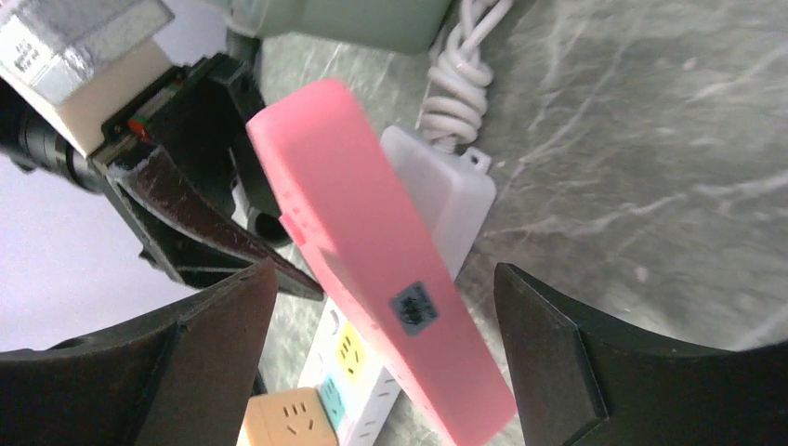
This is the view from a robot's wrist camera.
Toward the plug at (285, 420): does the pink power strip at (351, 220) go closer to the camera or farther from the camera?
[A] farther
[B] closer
[A] farther
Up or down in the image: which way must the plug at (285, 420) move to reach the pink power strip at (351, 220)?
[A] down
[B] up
[B] up
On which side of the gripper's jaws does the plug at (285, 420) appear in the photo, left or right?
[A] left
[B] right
[A] left
